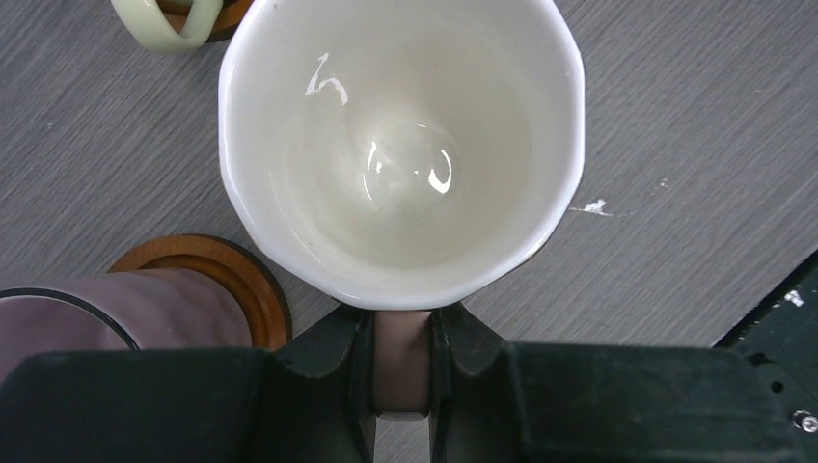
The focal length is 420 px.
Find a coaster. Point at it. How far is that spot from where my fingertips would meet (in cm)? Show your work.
Where the fingertips would meet: pixel (401, 284), depth ≈ 14.9 cm
Coaster: pixel (211, 256), depth ≈ 22.0 cm
Forward = object depth − fingertip depth = 22.0 − 14.9 = 7.1 cm
Right of the fingertips ≈ -10.2 cm
Down from the fingertips ≈ -0.6 cm
Total distance = √(forward² + right² + down²) = √(7.1² + (-10.2)² + (-0.6)²) = 12.4 cm
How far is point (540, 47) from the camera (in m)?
0.091
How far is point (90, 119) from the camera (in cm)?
22.9
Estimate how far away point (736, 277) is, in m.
0.221
